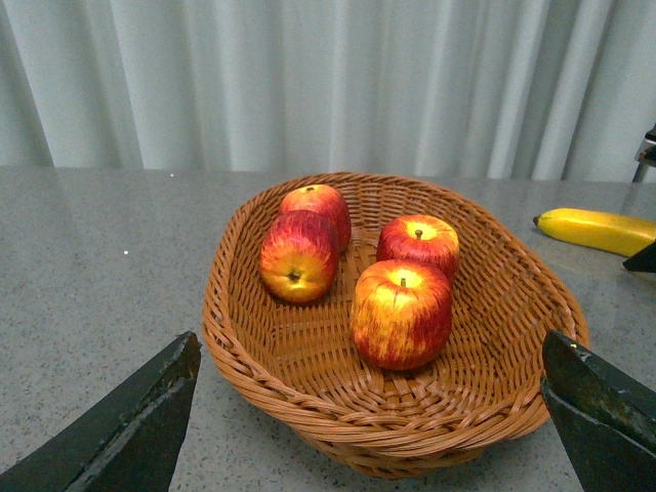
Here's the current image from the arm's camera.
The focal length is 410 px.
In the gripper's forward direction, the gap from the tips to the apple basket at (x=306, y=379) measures 0.11 m.
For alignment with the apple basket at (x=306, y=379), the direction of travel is left.
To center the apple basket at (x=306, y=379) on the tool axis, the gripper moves 0.02 m to the left and 0.14 m down.
